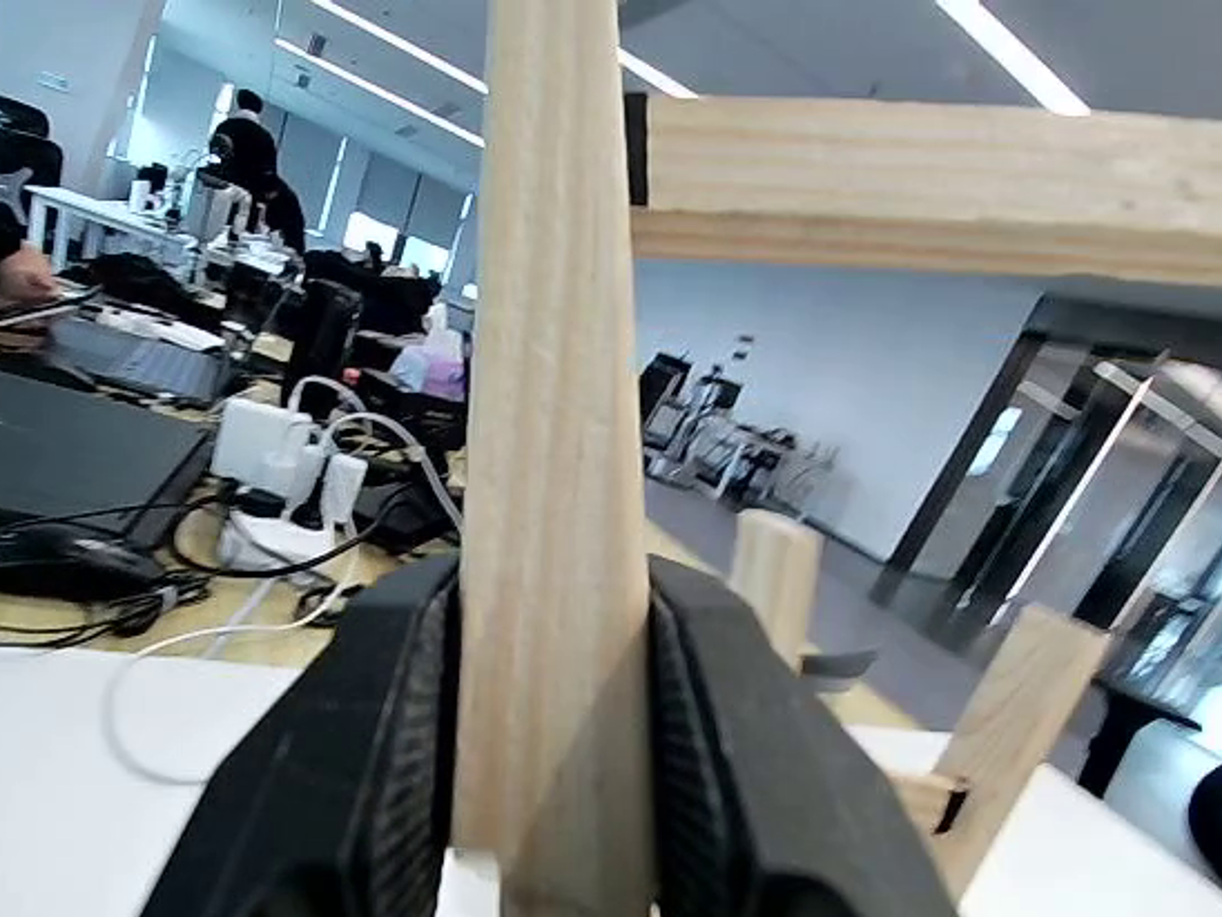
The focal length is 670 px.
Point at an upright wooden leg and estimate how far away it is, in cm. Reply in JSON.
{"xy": [556, 313], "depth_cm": 8.7}
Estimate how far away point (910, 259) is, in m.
0.124
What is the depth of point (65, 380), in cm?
87.5
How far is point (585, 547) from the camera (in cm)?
7.8
